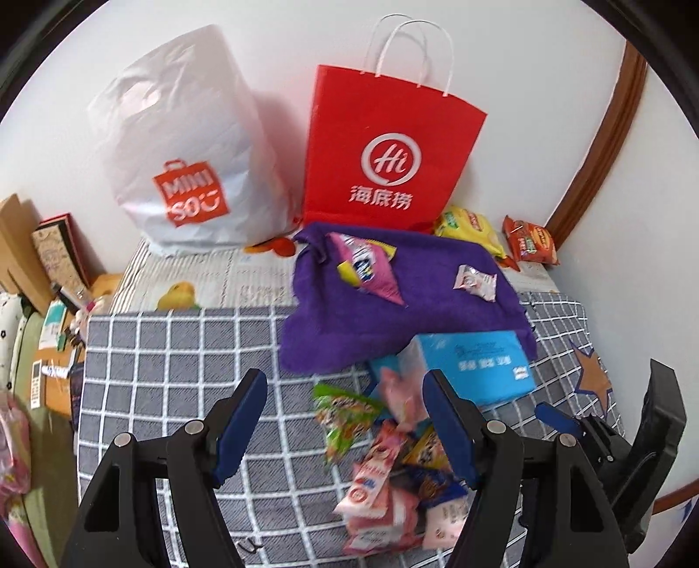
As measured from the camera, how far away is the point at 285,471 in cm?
21.0

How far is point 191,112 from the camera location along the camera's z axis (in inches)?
7.23

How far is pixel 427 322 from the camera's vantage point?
1.147 feet

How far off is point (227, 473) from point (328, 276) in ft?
1.05

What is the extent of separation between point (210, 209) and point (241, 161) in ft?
0.25

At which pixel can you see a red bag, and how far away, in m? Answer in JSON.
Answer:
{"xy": [389, 148], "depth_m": 0.318}

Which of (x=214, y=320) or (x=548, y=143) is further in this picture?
(x=548, y=143)

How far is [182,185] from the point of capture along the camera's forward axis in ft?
0.88

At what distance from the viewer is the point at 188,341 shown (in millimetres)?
265

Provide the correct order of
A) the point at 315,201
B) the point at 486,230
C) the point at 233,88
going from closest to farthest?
1. the point at 233,88
2. the point at 315,201
3. the point at 486,230

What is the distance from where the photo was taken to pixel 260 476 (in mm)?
201

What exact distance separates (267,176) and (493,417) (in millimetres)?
426

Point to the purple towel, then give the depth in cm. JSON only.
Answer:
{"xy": [437, 297], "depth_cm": 38.8}

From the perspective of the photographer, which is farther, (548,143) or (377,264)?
(548,143)

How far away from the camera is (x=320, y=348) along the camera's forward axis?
0.874ft

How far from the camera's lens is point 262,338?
290 mm

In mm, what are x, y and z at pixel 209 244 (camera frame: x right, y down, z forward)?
(-201, -87, 357)

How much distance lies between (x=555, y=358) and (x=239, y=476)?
49.4cm

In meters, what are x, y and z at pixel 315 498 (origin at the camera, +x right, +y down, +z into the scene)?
(-0.027, 0.179, 0.198)

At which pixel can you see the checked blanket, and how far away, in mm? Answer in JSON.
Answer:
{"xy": [174, 349], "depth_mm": 256}
